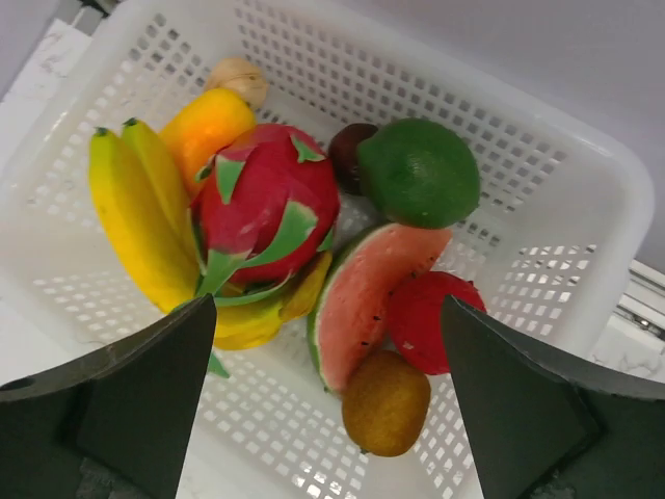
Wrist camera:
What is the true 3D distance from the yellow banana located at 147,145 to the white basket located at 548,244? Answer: 26.7 cm
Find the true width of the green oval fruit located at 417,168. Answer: 7.4 cm
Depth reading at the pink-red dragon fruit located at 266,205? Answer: 23.3 cm
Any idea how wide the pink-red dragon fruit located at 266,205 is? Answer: 9.2 cm
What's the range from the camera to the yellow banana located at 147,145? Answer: 25.3 cm
